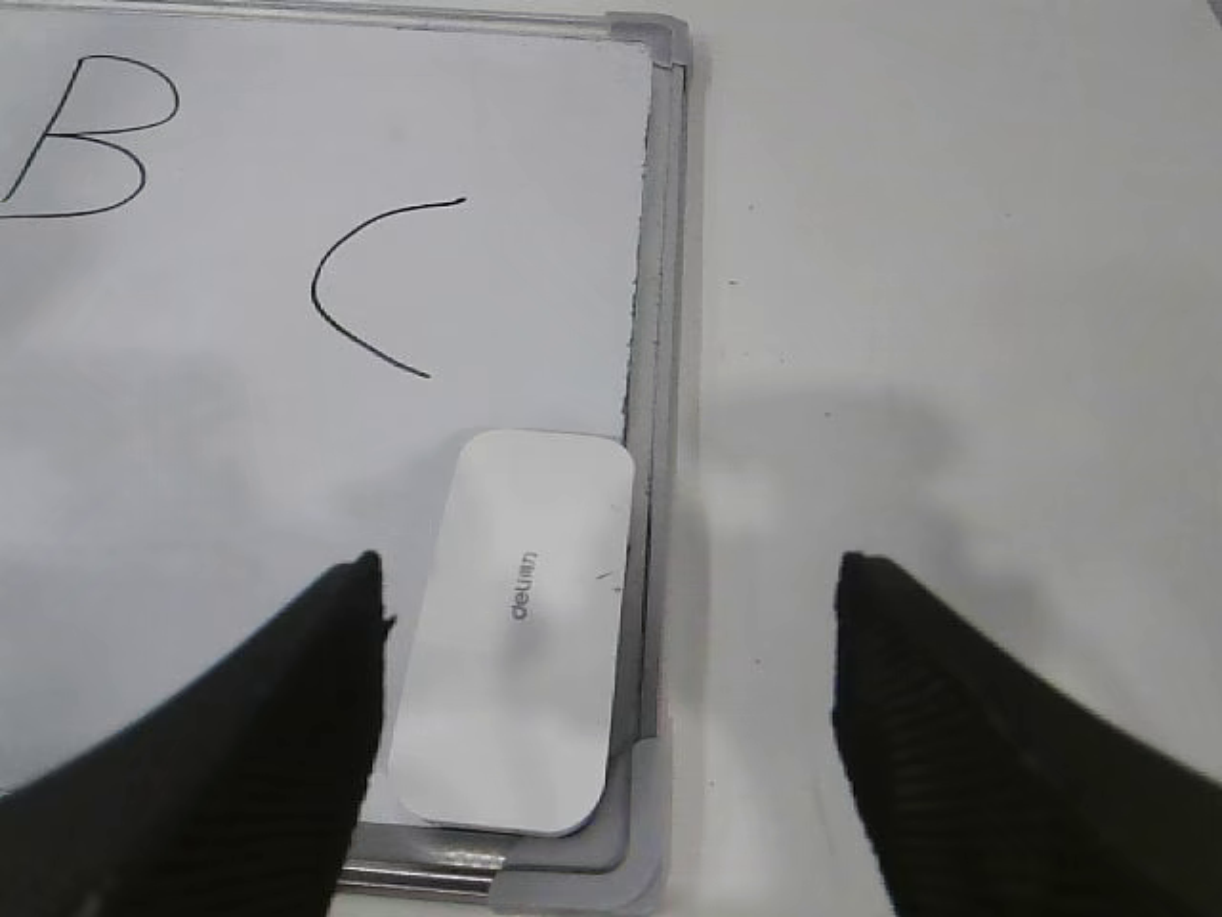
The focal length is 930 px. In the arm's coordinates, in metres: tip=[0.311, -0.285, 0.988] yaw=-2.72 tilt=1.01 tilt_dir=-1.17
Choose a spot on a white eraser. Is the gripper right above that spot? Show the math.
White eraser: at (516, 627)
Where the gripper would land: (579, 857)
Error right in the picture ≈ -0.020 m
Error up in the picture ≈ 0.063 m
Picture right, in the arm's axes = (cos(yaw), sin(yaw)) = (cos(-2.72), sin(-2.72)) = (-0.912, -0.409)
Picture up, in the arm's axes = (-sin(yaw), cos(yaw)) = (0.409, -0.912)
Move = error right × picture right + error up × picture up = -0.020 × (-0.912, -0.409) + 0.063 × (0.409, -0.912) = (0.044, -0.049) m
Target = tip + move = (0.311, -0.285) + (0.044, -0.049) = (0.355, -0.334) m
Length of the move = √(0.044² + (-0.049)²) = 0.066 m
Lined up (within 0.02 m)? 0.066 ≥ 0.02, so no
